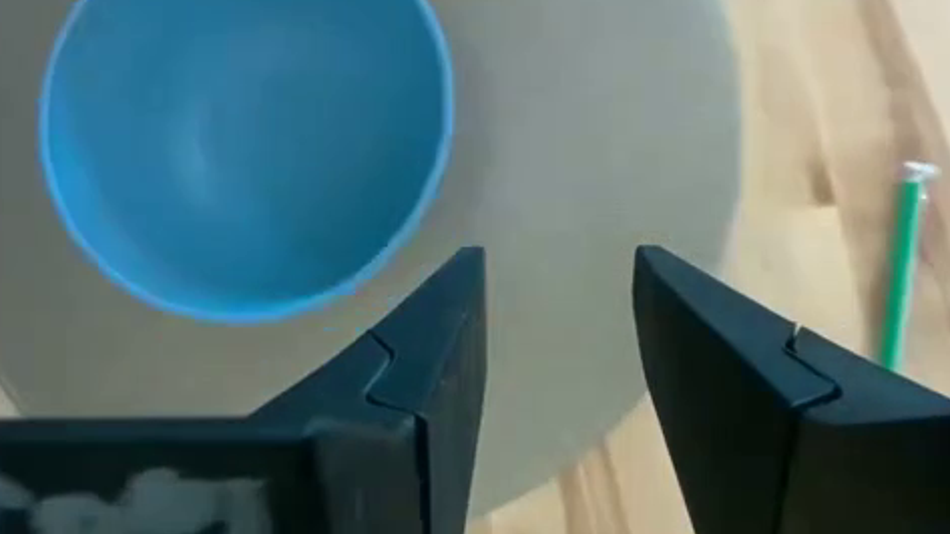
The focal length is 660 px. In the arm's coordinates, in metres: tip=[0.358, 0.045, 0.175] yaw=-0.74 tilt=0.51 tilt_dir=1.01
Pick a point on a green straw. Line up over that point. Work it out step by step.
Green straw: at (920, 171)
Going straight down, the gripper lands at: (580, 273)
Error right in the image: about 0.151 m
Error up in the image: about 0.044 m
Image right, in the arm's axes = (cos(yaw), sin(yaw)) = (cos(-0.74), sin(-0.74)) = (0.738, -0.674)
Image up, in the arm's axes = (-sin(yaw), cos(yaw)) = (0.674, 0.738)
Move = error right * image right + error up * image up = 0.151 * (0.738, -0.674) + 0.044 * (0.674, 0.738) = (0.141, -0.069) m
New position = tip + move = (0.358, 0.045) + (0.141, -0.069) = (0.499, -0.024) m
Distance to move = sqrt(0.141^2 + (-0.069)^2) = 0.157 m
Lined up to begin with (within 0.02 m)? 0.157 >= 0.02, so no
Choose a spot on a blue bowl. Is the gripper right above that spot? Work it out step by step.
Blue bowl: at (246, 105)
Going straight down, the gripper lands at: (580, 273)
Error right in the image: about -0.145 m
Error up in the image: about 0.073 m
Image right, in the arm's axes = (cos(yaw), sin(yaw)) = (cos(-0.74), sin(-0.74)) = (0.738, -0.674)
Image up, in the arm's axes = (-sin(yaw), cos(yaw)) = (0.674, 0.738)
Move = error right * image right + error up * image up = -0.145 * (0.738, -0.674) + 0.073 * (0.674, 0.738) = (-0.058, 0.152) m
New position = tip + move = (0.358, 0.045) + (-0.058, 0.152) = (0.300, 0.197) m
Distance to move = sqrt((-0.058)^2 + 0.152^2) = 0.163 m
Lined up (within 0.02 m)? 0.163 >= 0.02, so no
